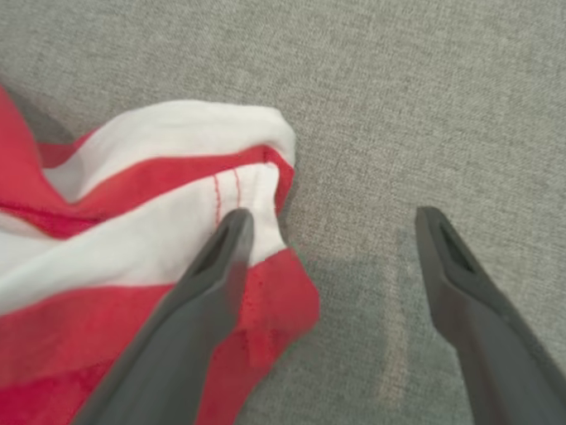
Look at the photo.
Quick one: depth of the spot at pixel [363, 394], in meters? Depth: 0.129 m.
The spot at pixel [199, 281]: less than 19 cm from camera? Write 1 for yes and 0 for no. 1
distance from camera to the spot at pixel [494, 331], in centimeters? I'd estimate 6.9 cm.
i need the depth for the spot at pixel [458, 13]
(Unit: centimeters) That's 14.4 cm.
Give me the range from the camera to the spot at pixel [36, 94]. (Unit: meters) Looks like 0.149 m.
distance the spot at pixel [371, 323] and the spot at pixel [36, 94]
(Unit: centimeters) About 14.1 cm, straight-line.
